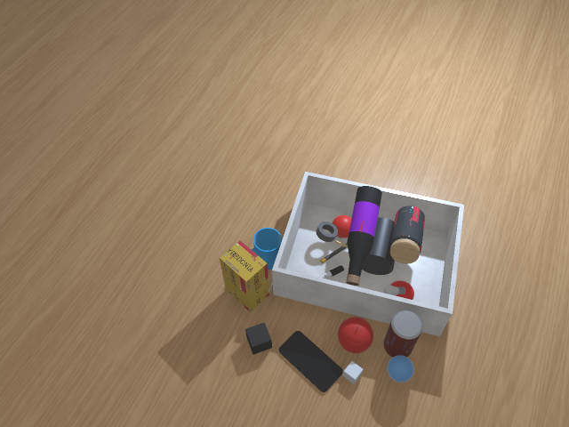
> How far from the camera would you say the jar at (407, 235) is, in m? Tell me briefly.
I'd estimate 1.2 m.
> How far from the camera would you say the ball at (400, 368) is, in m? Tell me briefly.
Close to 1.1 m.
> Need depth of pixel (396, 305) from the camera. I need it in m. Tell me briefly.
Maybe 1.2 m.
